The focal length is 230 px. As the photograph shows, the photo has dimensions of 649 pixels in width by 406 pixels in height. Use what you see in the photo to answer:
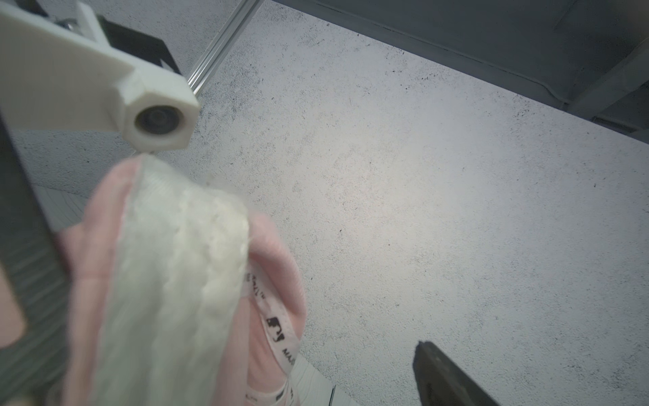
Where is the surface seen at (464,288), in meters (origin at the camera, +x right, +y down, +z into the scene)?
(0.274, 0.127, 0.429)

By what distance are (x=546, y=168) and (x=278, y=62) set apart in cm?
64.4

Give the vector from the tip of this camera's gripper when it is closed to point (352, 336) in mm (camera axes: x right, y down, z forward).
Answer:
(64, 171, 354)

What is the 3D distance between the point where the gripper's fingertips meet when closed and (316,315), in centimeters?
39.9

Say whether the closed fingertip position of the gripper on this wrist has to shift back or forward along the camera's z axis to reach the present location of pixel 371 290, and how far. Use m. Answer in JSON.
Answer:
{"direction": "forward", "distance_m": 0.366}

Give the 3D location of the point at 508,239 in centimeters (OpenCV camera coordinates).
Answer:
(36.1, 4.0, 43.4)

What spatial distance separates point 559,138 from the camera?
1.514ft

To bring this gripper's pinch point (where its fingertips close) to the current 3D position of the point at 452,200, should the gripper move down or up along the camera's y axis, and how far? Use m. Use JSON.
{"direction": "up", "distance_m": 0.081}

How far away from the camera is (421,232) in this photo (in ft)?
1.536

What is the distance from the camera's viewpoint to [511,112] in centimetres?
49.3

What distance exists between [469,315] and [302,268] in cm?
32.6

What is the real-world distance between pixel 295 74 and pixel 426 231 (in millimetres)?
476

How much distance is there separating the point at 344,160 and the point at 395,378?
417 millimetres

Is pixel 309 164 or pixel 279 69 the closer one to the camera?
pixel 309 164

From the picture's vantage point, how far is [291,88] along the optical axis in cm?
57.2

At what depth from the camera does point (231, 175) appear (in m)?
0.549

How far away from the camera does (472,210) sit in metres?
0.460

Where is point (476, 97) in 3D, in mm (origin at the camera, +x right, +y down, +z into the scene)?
(354, -251, 513)

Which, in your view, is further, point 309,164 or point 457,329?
point 309,164

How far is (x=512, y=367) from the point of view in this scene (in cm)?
38.1

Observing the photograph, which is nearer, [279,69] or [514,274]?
[514,274]

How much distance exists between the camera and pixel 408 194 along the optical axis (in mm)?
487

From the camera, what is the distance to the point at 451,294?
16.96 inches

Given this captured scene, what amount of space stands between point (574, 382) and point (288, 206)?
567 millimetres

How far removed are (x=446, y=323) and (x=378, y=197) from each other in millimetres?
257
